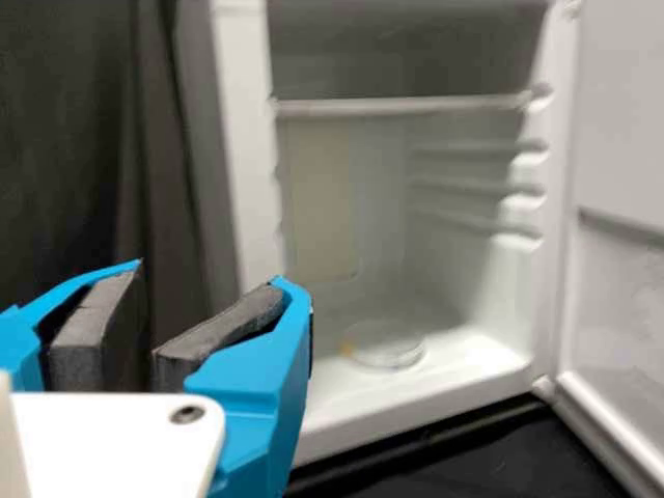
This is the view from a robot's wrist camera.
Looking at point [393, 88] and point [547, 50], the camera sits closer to point [547, 50].
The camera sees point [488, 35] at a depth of 0.48 meters.
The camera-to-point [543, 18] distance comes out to 0.42 meters.
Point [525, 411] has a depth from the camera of 0.47 meters.
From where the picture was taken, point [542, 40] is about 0.42 meters away.
